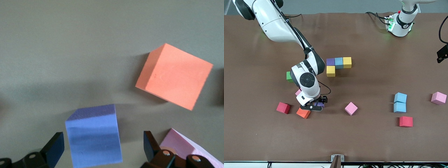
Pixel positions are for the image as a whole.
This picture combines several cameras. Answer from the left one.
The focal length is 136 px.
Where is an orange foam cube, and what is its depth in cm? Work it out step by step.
Position in the image: (174, 80)
Edges: (163, 99), (184, 52)
Size in the image = √((184 − 163)² + (99 − 52)²) = 51 px
True size ≈ 6.0 cm
Distance from the camera = focal length × true size / size in the image = 136 × 6.0 / 51 = 16.0 cm
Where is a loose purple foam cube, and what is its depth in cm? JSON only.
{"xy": [93, 138], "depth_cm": 15.9}
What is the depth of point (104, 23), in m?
0.210
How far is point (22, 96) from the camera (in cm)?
21.3
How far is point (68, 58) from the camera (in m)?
0.212
